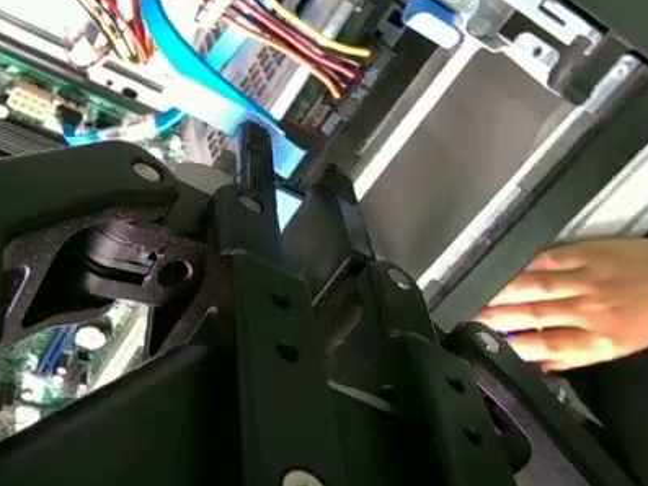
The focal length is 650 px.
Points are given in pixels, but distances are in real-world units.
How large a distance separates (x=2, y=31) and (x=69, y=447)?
29.4 centimetres

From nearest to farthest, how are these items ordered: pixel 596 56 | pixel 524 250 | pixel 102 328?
pixel 596 56 → pixel 524 250 → pixel 102 328

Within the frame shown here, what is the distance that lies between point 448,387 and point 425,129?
23.2 cm

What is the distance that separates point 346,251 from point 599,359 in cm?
42.0

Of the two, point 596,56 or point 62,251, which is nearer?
point 62,251

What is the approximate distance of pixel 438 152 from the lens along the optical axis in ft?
0.98

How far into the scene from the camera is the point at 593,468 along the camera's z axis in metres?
0.10

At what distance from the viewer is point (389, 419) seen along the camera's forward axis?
9.4 centimetres

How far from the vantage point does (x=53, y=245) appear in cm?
9.0

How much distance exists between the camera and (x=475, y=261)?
23.6 centimetres

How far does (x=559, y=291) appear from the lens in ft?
1.58

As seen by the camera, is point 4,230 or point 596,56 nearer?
point 4,230

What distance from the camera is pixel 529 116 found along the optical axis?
0.823ft

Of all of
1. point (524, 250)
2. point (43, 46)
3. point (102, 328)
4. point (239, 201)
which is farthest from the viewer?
point (102, 328)

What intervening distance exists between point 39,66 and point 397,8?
203mm

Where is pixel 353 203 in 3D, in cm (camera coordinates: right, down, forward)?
(0.7, -0.9, 15.3)

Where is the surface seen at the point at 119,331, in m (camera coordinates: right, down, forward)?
(-0.137, 0.060, 0.424)

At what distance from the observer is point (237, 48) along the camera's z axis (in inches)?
10.29

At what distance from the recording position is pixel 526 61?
209 millimetres

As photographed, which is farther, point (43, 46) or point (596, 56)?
point (43, 46)

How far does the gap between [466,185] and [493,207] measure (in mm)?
46

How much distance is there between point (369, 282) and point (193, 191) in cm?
3.8

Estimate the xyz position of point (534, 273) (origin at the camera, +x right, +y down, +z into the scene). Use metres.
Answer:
(0.151, 0.022, 0.489)
